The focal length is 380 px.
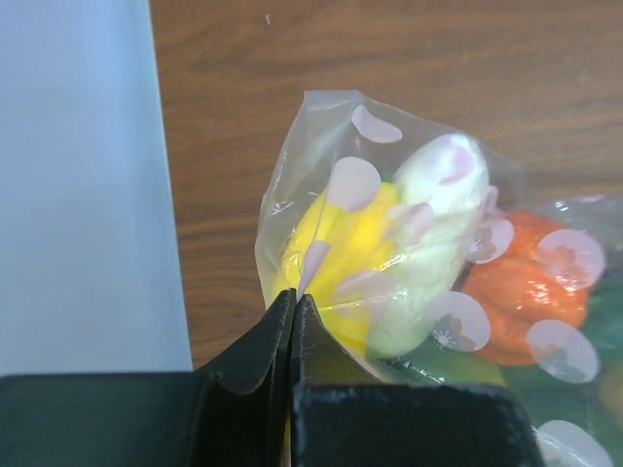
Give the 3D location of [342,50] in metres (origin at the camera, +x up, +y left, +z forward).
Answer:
(0.131, -0.017, 0.265)

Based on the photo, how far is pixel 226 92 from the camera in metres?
0.292

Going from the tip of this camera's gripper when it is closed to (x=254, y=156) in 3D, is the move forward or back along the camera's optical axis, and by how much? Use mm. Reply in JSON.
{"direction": "forward", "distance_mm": 141}

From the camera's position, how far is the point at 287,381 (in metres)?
0.076

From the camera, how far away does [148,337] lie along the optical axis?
324 mm

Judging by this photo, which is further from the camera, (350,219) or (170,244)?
(170,244)

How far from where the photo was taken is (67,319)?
0.850 ft

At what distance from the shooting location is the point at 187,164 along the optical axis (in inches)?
12.02

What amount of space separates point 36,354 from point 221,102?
0.213 m

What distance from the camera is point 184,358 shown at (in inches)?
12.52

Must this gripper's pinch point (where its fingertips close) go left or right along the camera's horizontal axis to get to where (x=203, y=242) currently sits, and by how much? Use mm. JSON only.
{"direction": "left", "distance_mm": 84}

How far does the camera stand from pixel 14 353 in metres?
0.223

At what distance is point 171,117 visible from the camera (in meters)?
0.306

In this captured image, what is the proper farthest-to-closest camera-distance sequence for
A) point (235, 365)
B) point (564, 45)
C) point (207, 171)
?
point (207, 171), point (564, 45), point (235, 365)

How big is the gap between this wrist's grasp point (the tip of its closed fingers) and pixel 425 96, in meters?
0.176

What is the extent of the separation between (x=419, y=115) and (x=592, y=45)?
0.105 meters

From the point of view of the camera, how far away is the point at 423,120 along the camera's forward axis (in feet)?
0.824

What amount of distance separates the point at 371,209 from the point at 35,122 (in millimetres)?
243

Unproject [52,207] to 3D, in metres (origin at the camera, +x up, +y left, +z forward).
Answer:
(0.020, 0.182, 0.257)

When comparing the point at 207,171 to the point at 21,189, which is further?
the point at 207,171

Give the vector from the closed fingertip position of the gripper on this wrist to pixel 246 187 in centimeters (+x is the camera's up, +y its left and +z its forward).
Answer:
(6.2, 4.7, 14.4)

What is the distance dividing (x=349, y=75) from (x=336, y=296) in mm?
183

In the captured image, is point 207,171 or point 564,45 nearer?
point 564,45

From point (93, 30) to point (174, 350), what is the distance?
0.898ft

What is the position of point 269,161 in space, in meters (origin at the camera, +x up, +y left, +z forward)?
(0.056, 0.037, 0.286)

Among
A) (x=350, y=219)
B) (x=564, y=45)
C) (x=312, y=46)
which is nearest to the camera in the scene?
(x=350, y=219)

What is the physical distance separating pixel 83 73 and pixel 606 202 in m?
0.379
